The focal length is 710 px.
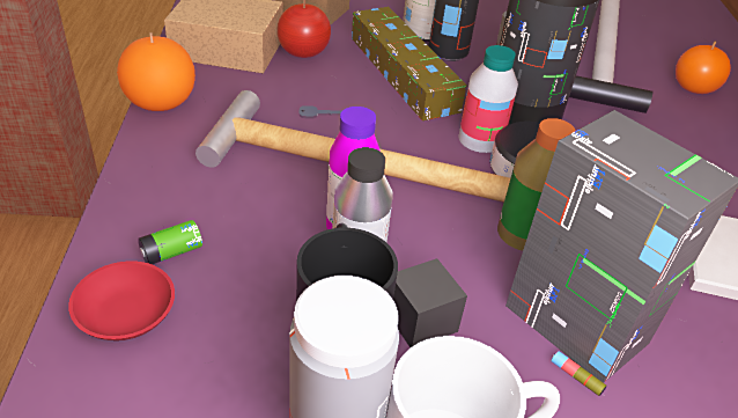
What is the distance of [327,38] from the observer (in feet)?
2.898

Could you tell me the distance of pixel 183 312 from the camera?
58.1cm

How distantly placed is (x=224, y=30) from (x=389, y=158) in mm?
275

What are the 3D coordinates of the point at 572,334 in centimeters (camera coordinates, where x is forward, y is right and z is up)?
(56.5, 16.0, -9.9)

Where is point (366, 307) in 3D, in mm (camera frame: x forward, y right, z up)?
(411, -2, -57)

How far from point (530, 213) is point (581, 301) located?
118mm

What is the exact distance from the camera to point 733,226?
2.280ft

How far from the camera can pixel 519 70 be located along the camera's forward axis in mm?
761

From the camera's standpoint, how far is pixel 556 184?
51.6 cm

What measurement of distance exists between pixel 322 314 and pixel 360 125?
223mm

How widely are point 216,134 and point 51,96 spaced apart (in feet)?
3.690

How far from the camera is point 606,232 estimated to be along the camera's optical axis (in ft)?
1.634

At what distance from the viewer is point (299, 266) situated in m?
0.485

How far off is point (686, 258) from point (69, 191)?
1688 mm

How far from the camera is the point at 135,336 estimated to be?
537 mm

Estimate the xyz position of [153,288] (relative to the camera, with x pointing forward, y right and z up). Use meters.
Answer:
(0.588, -0.181, -0.067)

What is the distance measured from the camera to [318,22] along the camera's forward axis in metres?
0.865

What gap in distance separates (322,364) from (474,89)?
1.392 ft
